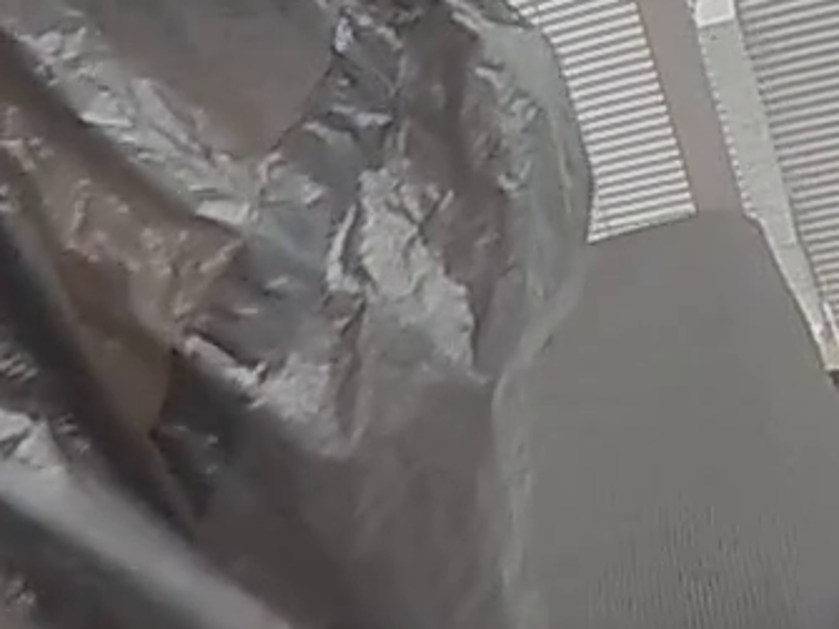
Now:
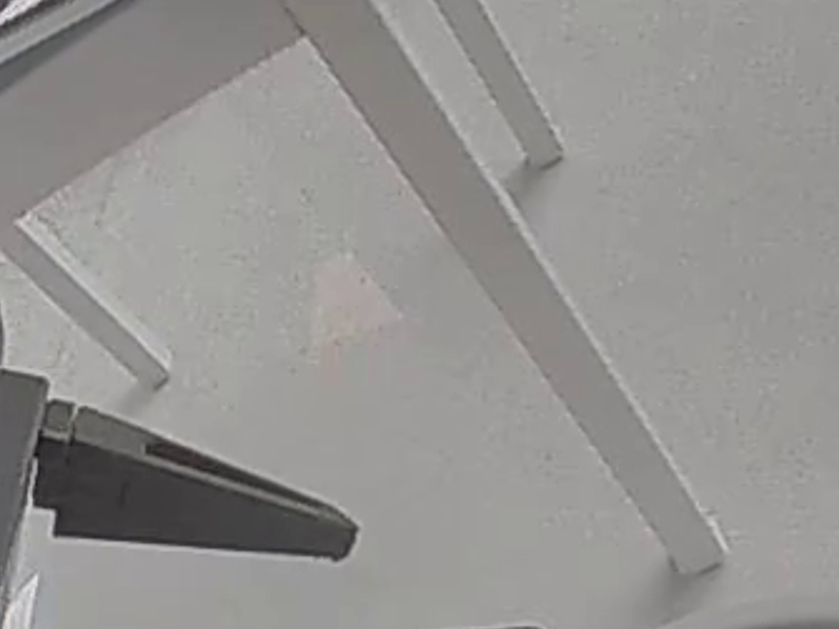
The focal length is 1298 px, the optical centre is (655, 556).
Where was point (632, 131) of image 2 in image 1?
out of view
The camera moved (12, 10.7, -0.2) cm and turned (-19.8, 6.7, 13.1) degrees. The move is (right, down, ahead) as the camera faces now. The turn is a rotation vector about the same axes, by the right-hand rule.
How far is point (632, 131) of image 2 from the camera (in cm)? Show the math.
Match in image 1: out of view, so can't triangulate
Depth by eye ≈ 87.1 cm
